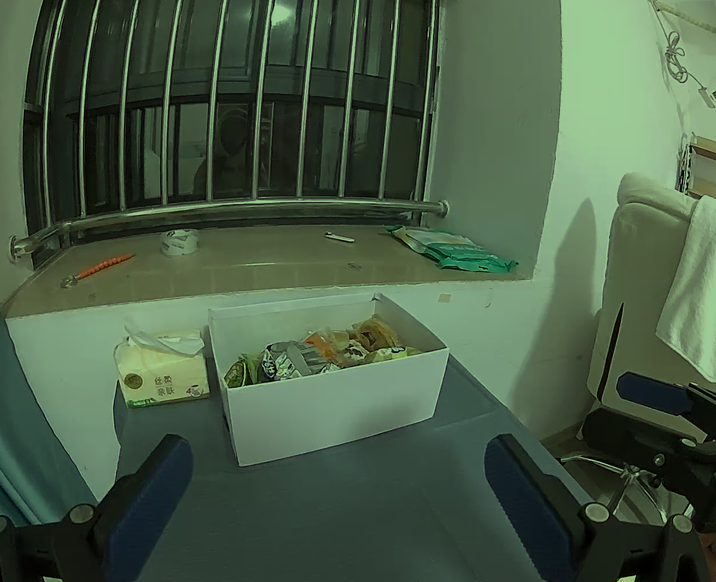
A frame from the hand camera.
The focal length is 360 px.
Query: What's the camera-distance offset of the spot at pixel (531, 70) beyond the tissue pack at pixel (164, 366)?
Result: 29.2 centimetres
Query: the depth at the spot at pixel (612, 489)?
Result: 97.5 centimetres
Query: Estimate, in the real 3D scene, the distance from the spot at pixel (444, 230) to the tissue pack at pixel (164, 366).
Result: 97.8 centimetres
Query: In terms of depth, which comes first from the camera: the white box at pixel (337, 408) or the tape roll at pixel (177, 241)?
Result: the white box
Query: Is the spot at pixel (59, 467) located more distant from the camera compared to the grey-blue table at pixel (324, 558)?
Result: yes
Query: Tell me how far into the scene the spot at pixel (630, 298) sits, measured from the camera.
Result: 63.8 centimetres
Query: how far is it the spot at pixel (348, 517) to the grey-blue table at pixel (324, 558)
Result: 5.8 centimetres
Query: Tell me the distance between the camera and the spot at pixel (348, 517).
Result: 32.3 centimetres
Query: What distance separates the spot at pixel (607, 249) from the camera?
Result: 92.3 centimetres
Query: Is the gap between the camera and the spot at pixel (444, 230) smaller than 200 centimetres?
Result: yes
